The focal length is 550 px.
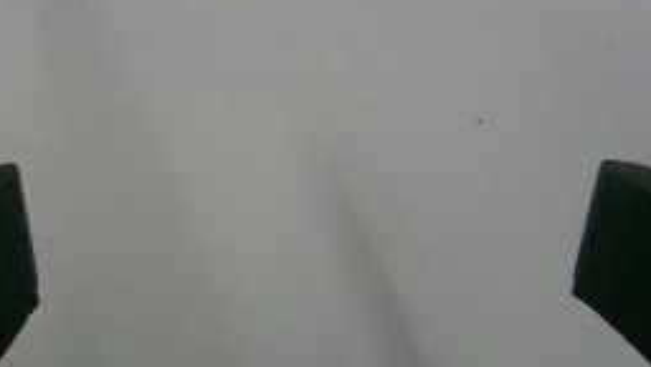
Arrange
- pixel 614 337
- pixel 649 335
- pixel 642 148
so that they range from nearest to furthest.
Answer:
pixel 649 335, pixel 614 337, pixel 642 148

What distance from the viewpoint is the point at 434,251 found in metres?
0.191

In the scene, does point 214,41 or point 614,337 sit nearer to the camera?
point 614,337

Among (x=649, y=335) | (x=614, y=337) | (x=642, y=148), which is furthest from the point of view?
(x=642, y=148)

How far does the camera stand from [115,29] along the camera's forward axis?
224mm

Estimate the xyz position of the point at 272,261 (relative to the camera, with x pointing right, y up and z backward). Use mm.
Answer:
(-19, -27, -189)

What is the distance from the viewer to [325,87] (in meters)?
0.214

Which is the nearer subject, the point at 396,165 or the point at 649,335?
the point at 649,335

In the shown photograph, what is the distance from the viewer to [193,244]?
19.1 centimetres

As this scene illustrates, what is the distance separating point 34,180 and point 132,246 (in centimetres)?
4.9

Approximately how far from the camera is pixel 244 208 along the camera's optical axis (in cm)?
19.6

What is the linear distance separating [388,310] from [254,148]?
2.96 inches

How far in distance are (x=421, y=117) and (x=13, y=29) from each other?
0.175m

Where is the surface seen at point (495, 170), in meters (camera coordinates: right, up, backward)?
(0.059, 0.004, -0.202)

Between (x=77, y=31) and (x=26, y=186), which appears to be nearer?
(x=26, y=186)

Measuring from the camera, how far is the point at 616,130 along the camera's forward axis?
208mm

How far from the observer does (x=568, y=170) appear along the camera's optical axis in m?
0.203

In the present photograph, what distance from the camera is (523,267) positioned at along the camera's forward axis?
190 mm

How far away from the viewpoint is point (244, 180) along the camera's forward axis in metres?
0.200

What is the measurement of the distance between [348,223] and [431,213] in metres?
0.029

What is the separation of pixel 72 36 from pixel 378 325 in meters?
0.170

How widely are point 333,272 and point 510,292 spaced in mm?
58

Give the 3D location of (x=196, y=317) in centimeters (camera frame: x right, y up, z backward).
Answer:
(-4.4, -4.5, -18.2)
